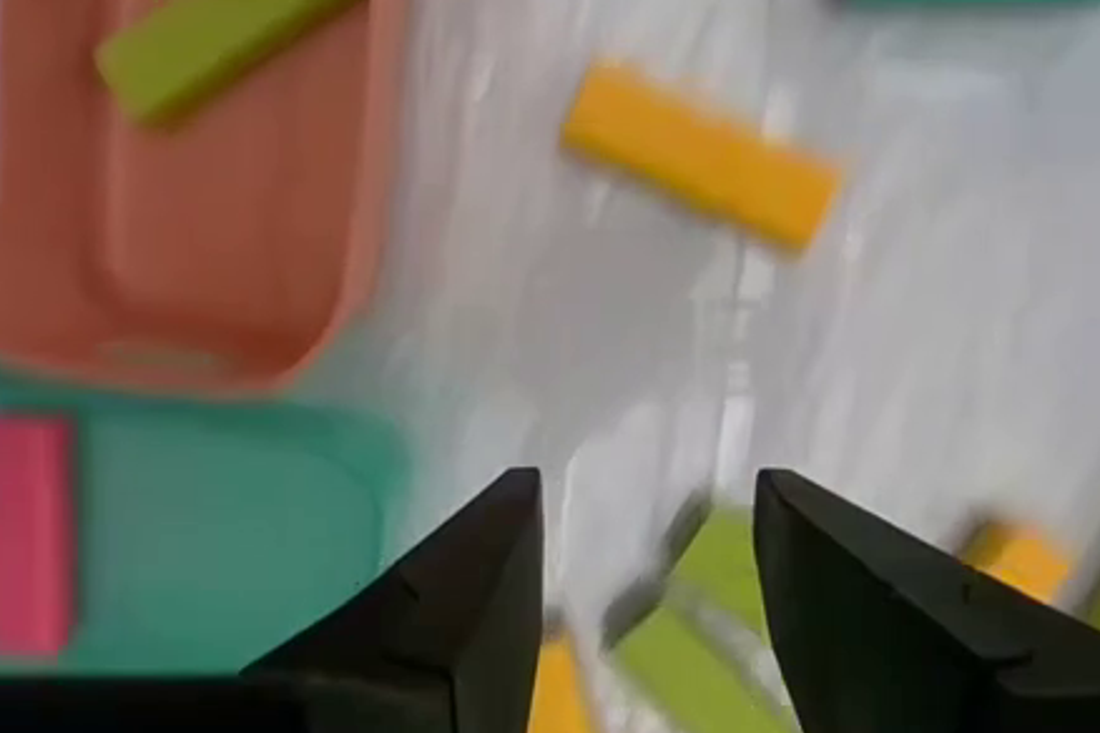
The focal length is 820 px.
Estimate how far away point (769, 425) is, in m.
0.25
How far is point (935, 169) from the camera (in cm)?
24.3
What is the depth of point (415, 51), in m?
0.24
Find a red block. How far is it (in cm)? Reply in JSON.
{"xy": [23, 533], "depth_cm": 24.7}
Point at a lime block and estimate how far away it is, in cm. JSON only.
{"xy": [234, 16], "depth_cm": 22.4}
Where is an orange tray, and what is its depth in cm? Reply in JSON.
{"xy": [300, 249], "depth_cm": 24.9}
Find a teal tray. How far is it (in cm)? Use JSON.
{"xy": [259, 525], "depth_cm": 26.2}
